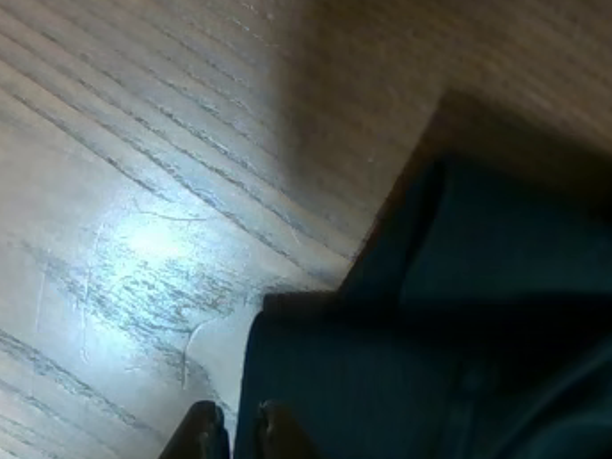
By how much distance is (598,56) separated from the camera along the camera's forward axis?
0.550ft

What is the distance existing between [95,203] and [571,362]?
0.143 meters

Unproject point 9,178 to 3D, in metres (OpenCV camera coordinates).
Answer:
(-0.092, -0.016, 0.170)

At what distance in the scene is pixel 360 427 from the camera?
17.1cm

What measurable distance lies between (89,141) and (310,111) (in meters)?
0.066

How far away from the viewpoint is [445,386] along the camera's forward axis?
167mm

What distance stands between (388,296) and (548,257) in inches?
1.75

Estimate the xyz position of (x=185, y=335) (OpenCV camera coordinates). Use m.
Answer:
(-0.039, 0.035, 0.185)

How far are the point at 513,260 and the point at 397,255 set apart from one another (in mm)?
31

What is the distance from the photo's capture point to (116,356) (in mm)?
186

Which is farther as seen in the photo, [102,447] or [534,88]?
[102,447]

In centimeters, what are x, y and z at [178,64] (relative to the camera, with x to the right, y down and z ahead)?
(-3.7, -4.7, 16.3)

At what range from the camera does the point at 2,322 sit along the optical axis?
18.2cm

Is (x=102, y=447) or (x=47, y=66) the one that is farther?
(x=102, y=447)

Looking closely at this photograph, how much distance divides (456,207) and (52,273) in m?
0.125

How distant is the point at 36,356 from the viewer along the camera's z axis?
0.186 m

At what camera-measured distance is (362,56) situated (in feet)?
0.541

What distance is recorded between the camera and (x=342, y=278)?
0.597ft

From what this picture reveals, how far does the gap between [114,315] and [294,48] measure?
0.100 m

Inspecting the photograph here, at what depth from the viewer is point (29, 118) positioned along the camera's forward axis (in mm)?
165
